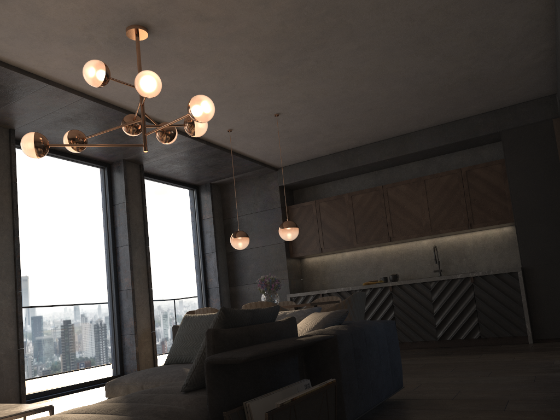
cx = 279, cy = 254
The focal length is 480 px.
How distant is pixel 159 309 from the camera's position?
23.9 ft

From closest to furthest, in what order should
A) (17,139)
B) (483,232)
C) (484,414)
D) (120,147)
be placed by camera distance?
(484,414)
(17,139)
(120,147)
(483,232)

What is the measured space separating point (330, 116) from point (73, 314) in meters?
4.04

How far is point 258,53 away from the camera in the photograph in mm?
4382

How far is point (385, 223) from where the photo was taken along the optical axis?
7.21 meters

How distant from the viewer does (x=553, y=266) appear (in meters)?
5.95

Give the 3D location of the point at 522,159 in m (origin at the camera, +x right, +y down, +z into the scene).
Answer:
(3.10, -1.21, 6.18)

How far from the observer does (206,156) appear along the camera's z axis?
22.7 ft

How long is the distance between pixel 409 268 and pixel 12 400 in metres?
5.44

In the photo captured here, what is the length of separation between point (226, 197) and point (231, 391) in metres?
6.62

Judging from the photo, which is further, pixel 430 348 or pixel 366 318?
pixel 366 318

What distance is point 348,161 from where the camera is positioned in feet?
24.3

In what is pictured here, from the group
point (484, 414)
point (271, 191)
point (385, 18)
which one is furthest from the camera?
point (271, 191)

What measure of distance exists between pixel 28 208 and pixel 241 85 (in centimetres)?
293

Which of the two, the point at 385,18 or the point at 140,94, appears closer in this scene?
the point at 140,94

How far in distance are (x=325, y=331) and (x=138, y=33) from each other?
9.19 feet

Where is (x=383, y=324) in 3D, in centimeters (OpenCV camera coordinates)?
(74, 50, 344)

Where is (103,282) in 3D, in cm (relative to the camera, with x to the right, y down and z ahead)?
(-237, 38, 646)

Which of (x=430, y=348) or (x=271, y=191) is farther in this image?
(x=271, y=191)

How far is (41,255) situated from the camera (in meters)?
5.74

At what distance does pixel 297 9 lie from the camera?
3796 millimetres

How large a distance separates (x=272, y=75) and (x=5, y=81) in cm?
245

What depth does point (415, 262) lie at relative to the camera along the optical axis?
7.31m
